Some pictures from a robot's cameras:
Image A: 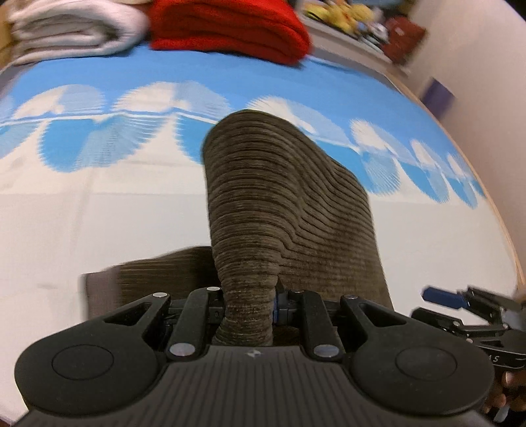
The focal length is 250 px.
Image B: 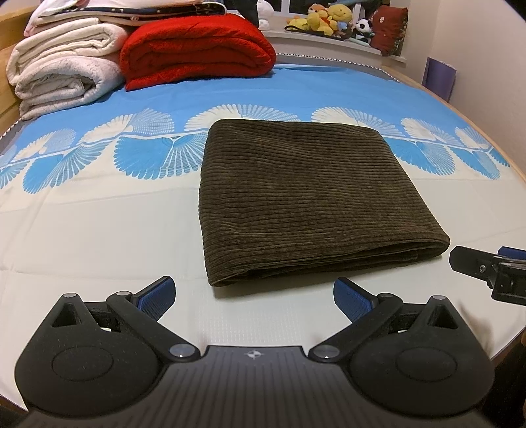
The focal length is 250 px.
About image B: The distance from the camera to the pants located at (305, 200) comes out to 0.29 m.
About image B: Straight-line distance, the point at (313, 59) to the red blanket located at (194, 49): 0.77 m.
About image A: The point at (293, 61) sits 0.78 m from the camera.
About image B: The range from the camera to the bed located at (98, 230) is 0.32 m.
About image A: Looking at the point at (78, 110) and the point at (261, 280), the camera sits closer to the point at (261, 280).
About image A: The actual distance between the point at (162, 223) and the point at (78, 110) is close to 0.34 m.
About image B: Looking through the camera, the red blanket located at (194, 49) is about 0.69 m away.
